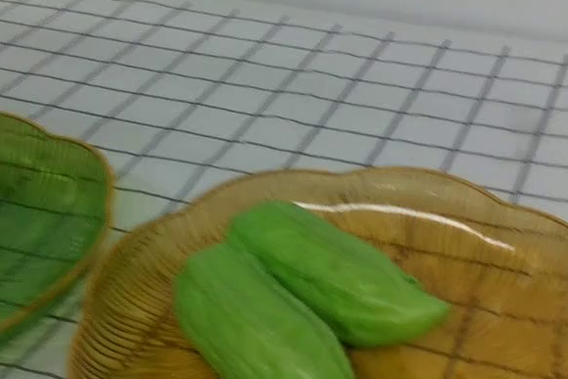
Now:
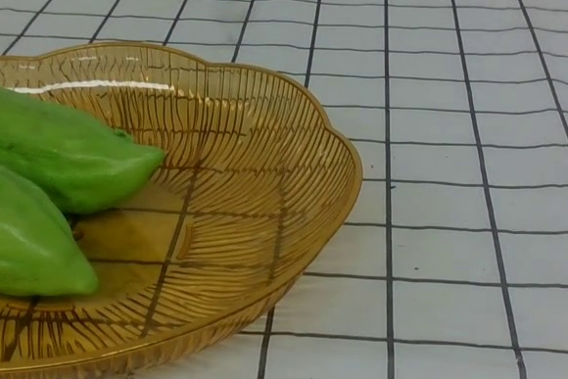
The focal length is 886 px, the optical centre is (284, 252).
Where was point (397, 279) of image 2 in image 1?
out of view
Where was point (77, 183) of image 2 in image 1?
[364, 324]
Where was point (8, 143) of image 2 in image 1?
[305, 274]
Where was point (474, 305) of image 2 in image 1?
out of view
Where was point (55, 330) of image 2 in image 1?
out of view
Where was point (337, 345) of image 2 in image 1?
out of view
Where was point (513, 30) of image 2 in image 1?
out of view
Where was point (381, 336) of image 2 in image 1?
out of view
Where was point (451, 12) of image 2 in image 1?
out of view
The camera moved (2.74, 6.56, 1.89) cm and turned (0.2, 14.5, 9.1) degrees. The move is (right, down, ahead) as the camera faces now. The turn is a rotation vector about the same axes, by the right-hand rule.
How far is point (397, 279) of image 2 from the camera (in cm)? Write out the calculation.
Same point in image 1: out of view, so can't triangulate
Depth by eye ≈ 37.9 cm
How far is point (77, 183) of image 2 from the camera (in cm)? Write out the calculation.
Same point in image 1: (364, 324)
Lens distortion: small
Without the rotation = (364, 324) rotated by (-0.2, -14.5, -9.1) degrees = (150, 332)
Shift in y = 332 - 183 = 149 px
Pixels from centre = 332 - 252 = 80 px
Depth = (focal length * move down - pixels from centre * move ahead) / shift = (886 * 6.56 - 80 * 1.89) / 149 = (5812.16 - 151.2) / 149 = 5660.96 / 149 = 38.0 cm
